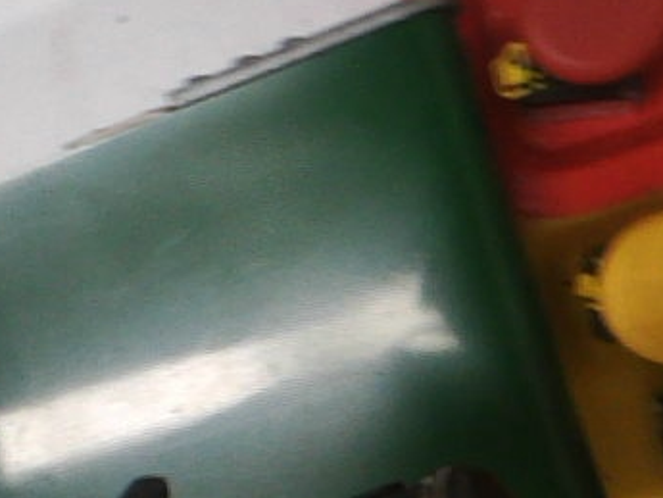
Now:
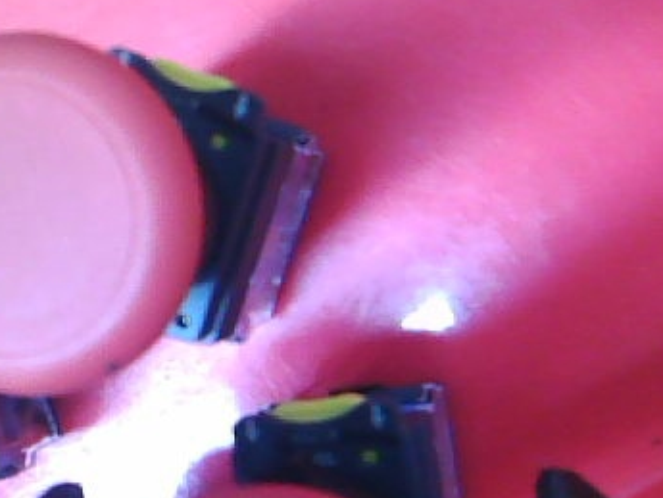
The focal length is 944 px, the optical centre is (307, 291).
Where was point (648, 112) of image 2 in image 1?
out of view
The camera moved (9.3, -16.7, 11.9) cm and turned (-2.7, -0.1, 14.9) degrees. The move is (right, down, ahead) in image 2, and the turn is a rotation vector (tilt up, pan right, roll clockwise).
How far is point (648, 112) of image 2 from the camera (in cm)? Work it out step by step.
Match in image 1: out of view, so can't triangulate
Depth by eye ≈ 15.7 cm
